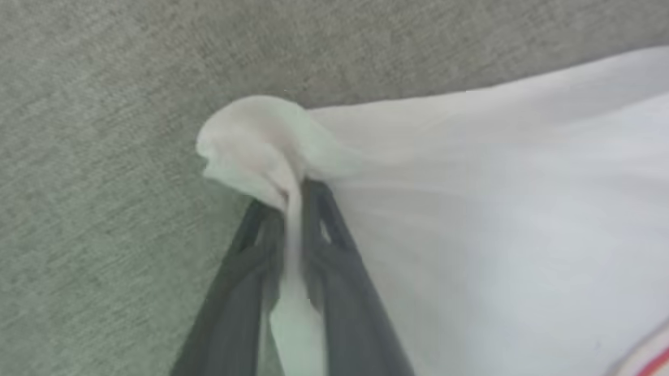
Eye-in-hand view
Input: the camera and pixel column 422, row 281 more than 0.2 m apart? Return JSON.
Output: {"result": false}
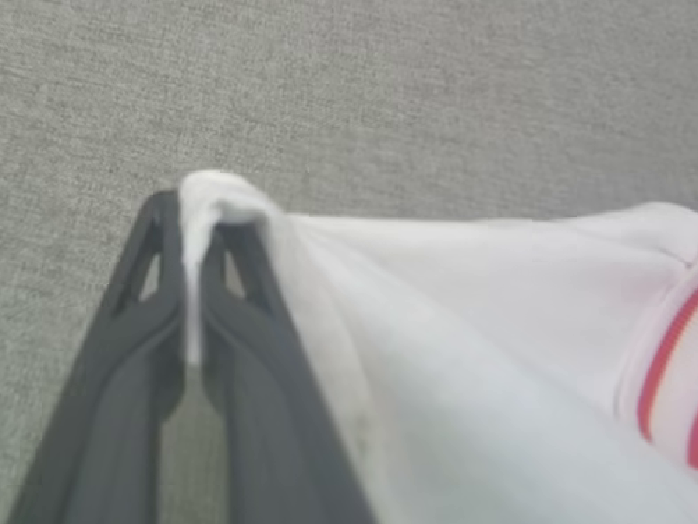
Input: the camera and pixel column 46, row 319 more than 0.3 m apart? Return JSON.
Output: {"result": false}
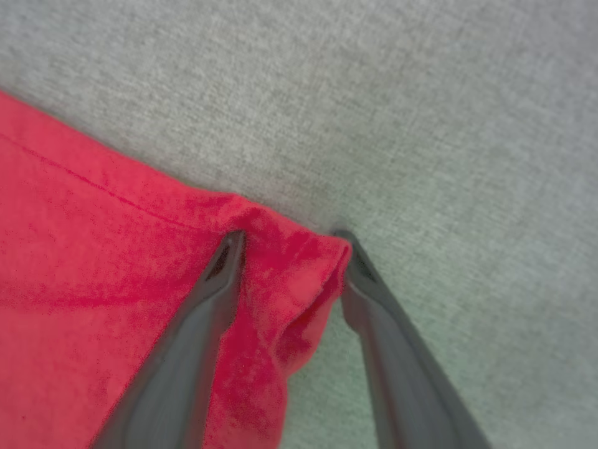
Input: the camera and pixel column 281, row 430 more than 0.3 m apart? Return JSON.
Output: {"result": false}
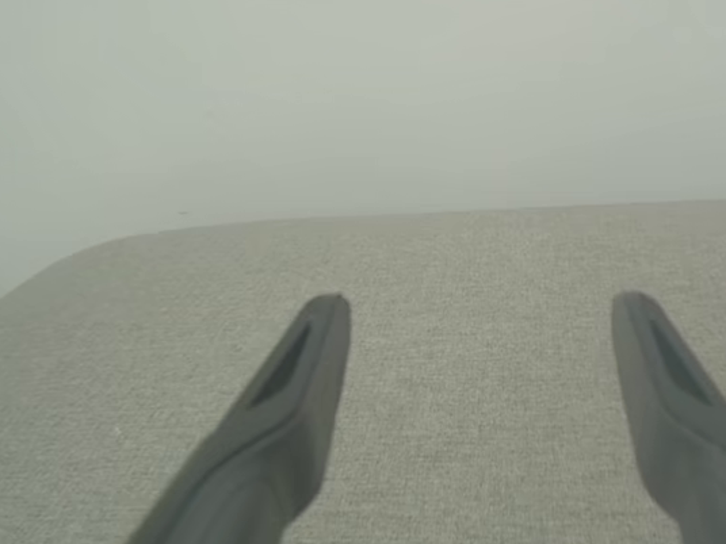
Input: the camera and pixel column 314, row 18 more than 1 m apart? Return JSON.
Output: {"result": false}
